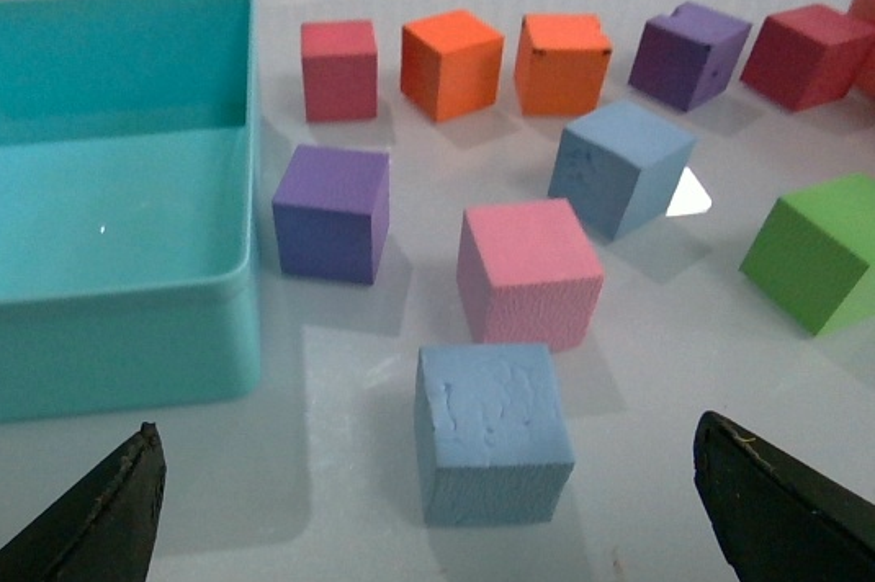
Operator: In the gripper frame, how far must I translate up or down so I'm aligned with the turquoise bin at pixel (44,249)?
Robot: 5.2 inches down
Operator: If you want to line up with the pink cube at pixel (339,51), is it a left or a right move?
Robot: left
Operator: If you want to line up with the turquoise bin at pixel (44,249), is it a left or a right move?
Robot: left
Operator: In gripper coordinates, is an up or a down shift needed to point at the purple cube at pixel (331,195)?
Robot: down
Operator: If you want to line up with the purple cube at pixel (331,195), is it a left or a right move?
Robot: left
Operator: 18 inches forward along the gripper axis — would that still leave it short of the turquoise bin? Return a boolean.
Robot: false
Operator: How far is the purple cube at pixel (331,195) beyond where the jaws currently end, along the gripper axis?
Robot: roughly 10.7 inches
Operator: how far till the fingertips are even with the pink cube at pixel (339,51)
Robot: roughly 17.5 inches
